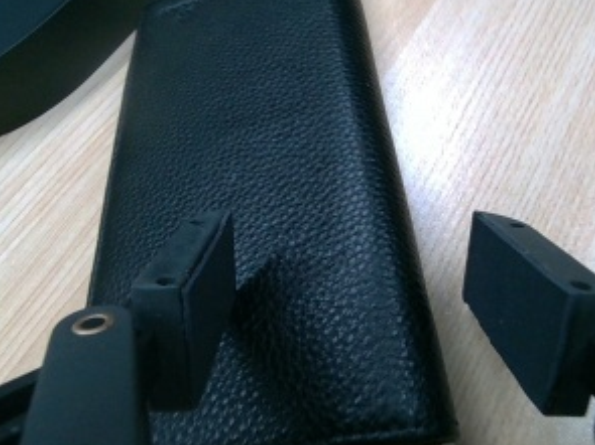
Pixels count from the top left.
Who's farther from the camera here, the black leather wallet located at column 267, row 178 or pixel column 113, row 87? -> pixel column 113, row 87
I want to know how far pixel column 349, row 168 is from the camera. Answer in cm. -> 10.5cm
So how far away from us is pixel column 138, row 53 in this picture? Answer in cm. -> 18.1cm
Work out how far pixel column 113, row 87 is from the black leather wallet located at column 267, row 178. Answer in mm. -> 128mm
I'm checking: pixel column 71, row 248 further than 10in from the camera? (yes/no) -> no
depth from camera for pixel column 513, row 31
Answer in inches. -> 5.8in
